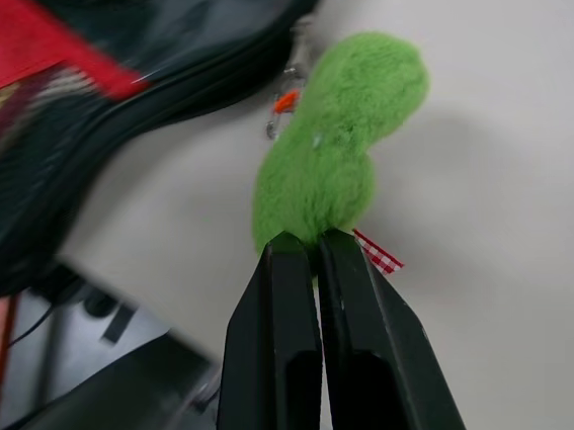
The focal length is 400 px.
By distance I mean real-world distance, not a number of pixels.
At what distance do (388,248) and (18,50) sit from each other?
0.183 meters

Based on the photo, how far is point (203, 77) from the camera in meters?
0.168

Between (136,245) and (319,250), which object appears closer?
(319,250)

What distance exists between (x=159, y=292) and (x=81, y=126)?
7.7cm

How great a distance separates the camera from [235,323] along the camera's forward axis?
2.71 inches

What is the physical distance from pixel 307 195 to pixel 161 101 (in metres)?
0.104

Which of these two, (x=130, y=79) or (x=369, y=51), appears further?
(x=130, y=79)

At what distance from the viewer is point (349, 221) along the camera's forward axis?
0.094 m

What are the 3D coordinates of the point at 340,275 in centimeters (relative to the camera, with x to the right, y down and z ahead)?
(1.0, 1.1, 7.4)

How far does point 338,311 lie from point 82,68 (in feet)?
0.530

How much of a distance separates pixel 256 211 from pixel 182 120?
0.313 ft

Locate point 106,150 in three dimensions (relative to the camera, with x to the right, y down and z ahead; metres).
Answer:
(-0.079, -0.028, 0.170)

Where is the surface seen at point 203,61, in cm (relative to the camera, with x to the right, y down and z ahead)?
(-3.5, -6.5, 16.4)

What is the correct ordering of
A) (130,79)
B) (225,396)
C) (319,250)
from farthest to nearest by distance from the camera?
(130,79) → (319,250) → (225,396)

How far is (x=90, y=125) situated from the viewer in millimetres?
161

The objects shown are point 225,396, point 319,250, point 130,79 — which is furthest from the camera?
point 130,79

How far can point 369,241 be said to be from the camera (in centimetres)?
16.0

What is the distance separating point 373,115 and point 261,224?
38 millimetres

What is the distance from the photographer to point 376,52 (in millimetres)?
100

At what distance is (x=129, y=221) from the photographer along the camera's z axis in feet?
0.570

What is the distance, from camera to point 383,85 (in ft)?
0.321

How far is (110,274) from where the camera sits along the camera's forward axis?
0.171 meters

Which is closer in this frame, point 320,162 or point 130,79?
point 320,162
